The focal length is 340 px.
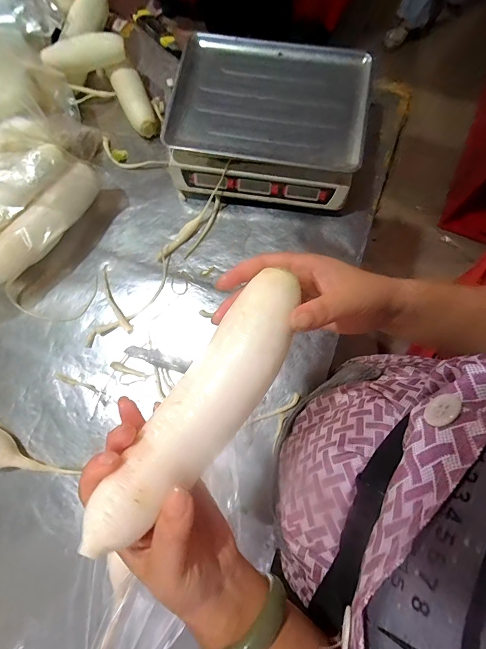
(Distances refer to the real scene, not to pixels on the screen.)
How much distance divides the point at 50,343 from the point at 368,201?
2.110 ft

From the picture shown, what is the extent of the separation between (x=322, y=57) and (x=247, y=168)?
9.57 inches

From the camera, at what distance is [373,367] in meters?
0.447

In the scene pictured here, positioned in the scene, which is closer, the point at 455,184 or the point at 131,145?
the point at 131,145

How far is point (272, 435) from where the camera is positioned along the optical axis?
0.556 meters

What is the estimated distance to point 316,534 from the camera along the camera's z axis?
311 millimetres

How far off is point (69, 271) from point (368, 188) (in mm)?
585

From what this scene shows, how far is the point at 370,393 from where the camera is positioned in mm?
374

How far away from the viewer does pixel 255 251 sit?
0.644 meters

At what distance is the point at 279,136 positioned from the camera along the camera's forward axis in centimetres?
58.6

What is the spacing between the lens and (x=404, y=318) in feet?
0.993

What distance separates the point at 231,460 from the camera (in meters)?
0.541

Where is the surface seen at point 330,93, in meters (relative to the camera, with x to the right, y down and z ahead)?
(0.154, -0.405, 0.595)

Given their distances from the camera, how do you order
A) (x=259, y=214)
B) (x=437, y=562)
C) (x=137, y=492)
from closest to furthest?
1. (x=437, y=562)
2. (x=137, y=492)
3. (x=259, y=214)

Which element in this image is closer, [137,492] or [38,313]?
[137,492]

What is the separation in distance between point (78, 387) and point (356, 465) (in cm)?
48.1

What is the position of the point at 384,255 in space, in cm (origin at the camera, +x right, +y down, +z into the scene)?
(62.6, -30.4, 150.0)

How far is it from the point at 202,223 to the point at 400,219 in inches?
45.36

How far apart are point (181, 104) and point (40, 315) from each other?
455 millimetres

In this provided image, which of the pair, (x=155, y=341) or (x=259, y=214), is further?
(x=259, y=214)

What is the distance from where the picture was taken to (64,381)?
590 mm

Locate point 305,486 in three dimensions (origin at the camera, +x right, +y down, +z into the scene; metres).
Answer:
(0.061, 0.159, 0.332)

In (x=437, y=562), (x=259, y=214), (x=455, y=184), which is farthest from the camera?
(x=455, y=184)
